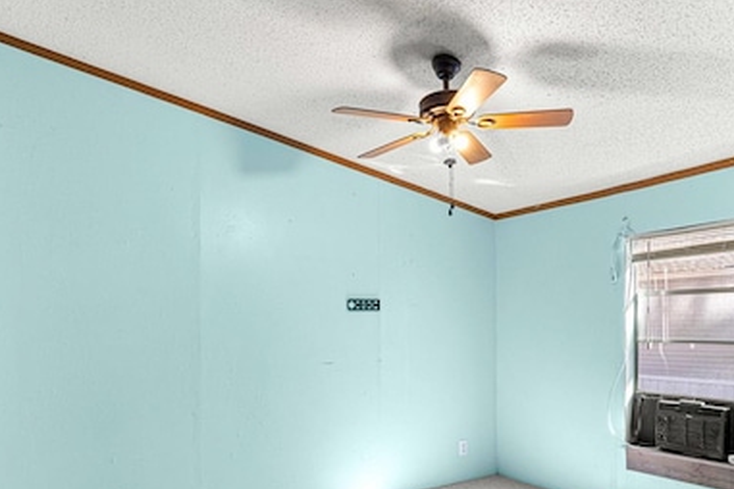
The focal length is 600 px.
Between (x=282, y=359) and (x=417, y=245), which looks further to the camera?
(x=417, y=245)

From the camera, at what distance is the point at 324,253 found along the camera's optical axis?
400 centimetres

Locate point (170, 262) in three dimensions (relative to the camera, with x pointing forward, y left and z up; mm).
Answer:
(3378, 1069, -114)

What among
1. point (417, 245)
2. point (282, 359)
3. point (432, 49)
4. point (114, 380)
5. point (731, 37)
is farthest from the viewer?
point (417, 245)

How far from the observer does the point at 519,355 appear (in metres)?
4.51

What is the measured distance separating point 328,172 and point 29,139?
5.57 ft

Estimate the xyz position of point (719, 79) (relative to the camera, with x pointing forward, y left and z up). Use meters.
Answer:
(2.50, -1.48, 0.68)

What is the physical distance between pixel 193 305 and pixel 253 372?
0.54m

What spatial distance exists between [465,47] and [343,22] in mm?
505

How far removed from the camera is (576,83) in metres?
2.74

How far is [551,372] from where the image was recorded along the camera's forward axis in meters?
4.20

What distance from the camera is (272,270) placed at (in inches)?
148

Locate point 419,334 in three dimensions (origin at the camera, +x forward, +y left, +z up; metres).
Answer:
(4.37, -0.39, -0.67)

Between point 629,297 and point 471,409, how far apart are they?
1549 mm

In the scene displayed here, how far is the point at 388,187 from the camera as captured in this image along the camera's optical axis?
435 cm

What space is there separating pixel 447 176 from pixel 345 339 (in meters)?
1.33

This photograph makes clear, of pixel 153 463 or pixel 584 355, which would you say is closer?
pixel 153 463

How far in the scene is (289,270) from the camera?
383 centimetres

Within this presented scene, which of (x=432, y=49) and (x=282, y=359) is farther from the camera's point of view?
(x=282, y=359)

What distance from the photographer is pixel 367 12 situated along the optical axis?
2.43 metres

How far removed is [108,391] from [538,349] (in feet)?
9.41

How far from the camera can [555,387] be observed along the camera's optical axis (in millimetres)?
4151

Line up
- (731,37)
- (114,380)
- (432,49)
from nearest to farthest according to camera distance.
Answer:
1. (731,37)
2. (432,49)
3. (114,380)
